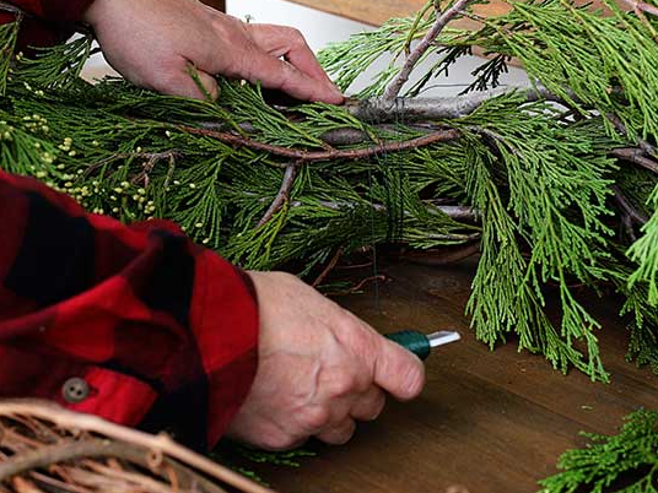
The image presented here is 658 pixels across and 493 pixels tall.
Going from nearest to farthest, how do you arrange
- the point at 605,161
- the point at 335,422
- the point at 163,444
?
the point at 163,444 → the point at 335,422 → the point at 605,161

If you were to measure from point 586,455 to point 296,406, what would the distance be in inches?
6.5

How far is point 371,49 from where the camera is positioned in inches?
45.8

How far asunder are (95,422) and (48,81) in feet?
1.32

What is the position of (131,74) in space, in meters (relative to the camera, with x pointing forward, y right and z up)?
(1.04, -0.15, 0.13)

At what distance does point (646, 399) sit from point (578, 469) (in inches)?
5.1

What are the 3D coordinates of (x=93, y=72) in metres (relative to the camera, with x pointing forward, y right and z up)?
(1.58, -0.27, 0.20)

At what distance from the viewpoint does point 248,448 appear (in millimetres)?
805

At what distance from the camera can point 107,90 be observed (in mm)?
1022

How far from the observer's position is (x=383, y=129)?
3.36 ft

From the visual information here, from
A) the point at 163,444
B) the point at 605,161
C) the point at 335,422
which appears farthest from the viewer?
the point at 605,161

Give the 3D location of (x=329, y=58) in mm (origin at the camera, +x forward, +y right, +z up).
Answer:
(1229, 1, 166)

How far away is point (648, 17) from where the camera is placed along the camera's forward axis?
89cm

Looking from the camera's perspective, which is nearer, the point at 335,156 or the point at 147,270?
the point at 147,270

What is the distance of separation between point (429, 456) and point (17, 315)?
0.26m

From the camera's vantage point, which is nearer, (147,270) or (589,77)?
(147,270)

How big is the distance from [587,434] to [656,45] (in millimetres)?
242

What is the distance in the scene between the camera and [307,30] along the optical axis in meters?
2.06

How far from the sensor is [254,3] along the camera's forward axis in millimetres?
2143

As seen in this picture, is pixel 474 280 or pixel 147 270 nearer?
pixel 147 270

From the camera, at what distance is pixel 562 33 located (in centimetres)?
95

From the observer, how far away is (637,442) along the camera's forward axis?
0.79m

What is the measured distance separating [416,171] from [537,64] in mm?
124
